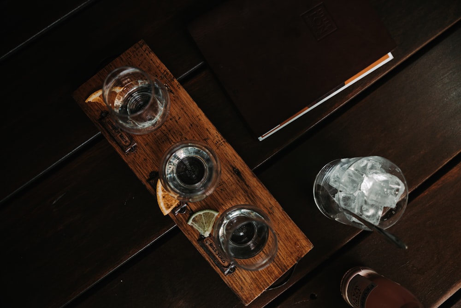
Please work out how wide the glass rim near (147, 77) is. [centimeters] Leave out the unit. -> 5.9
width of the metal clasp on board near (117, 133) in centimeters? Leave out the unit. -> 1.5
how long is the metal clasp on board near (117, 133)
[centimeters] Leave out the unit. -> 6.1
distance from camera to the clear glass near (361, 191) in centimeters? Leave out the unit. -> 48.5
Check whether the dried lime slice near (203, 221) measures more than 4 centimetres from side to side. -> No
